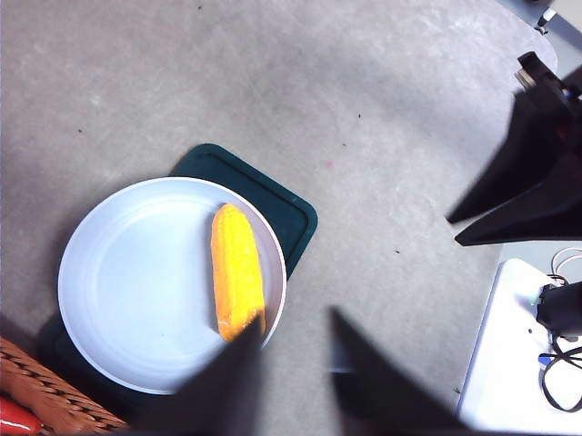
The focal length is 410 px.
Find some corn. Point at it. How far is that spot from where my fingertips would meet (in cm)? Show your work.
Where the fingertips would meet: pixel (301, 317), depth ≈ 12.3 cm
Corn: pixel (239, 299), depth ≈ 37.9 cm
Ahead = object depth - fingertip depth = 37.9 - 12.3 = 25.6 cm
Right of the fingertips ≈ -5.4 cm
Down from the fingertips ≈ 4.5 cm
Distance = √(ahead² + right² + down²) = √(25.6² + (-5.4)² + 4.5²) = 26.5 cm
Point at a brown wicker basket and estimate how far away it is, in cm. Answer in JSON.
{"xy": [65, 412], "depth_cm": 30.3}
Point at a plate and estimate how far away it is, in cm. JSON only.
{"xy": [136, 294], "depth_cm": 39.7}
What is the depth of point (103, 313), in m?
0.38
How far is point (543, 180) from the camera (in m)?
0.21
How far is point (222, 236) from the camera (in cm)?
40.6
